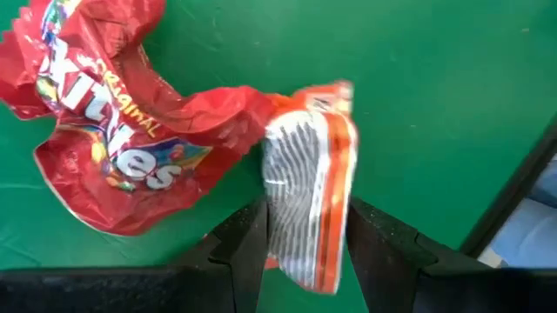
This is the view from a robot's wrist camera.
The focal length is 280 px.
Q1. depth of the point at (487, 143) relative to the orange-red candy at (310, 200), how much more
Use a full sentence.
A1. Compared with the orange-red candy at (310, 200), the point at (487, 143) is farther from the lens by 5.2 cm.

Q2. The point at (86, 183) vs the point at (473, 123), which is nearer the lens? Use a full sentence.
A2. From the camera's viewpoint, the closer of the point at (86, 183) and the point at (473, 123) is the point at (86, 183).

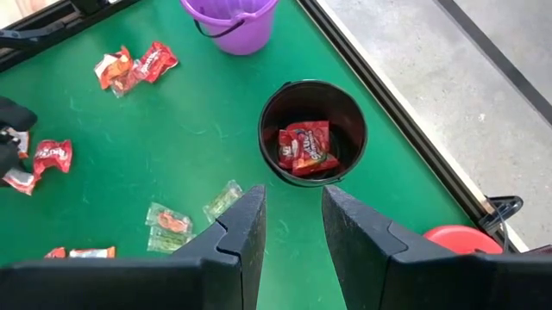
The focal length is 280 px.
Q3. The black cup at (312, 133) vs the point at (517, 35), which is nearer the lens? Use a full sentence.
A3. From the camera's viewpoint, the closer of the black cup at (312, 133) and the point at (517, 35) is the black cup at (312, 133).

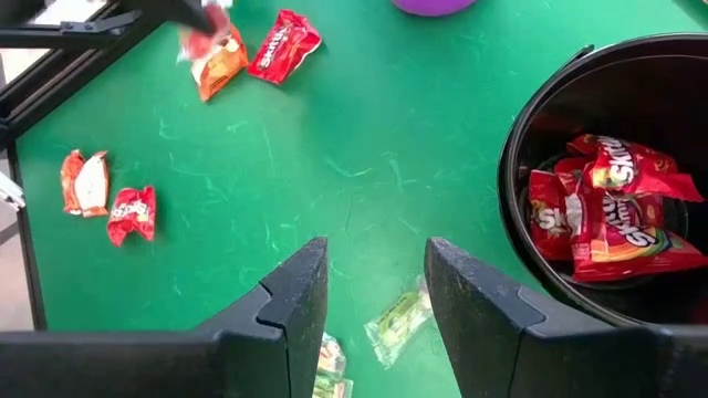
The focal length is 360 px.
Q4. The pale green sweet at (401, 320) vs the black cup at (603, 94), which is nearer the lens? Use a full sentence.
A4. From the camera's viewpoint, the closer of the pale green sweet at (401, 320) and the black cup at (603, 94) is the black cup.

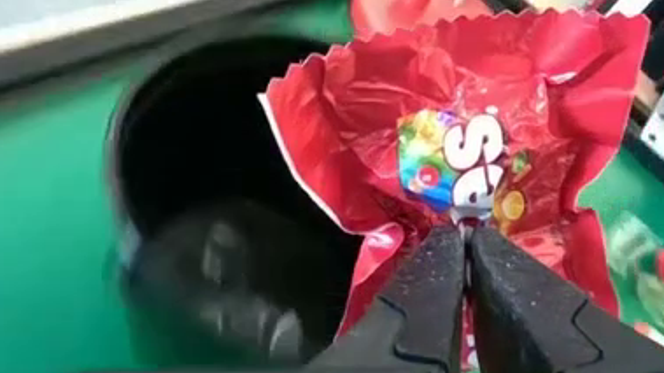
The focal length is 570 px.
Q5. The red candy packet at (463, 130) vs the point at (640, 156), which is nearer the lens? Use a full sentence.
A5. From the camera's viewpoint, the closer of the red candy packet at (463, 130) and the point at (640, 156) is the red candy packet at (463, 130).

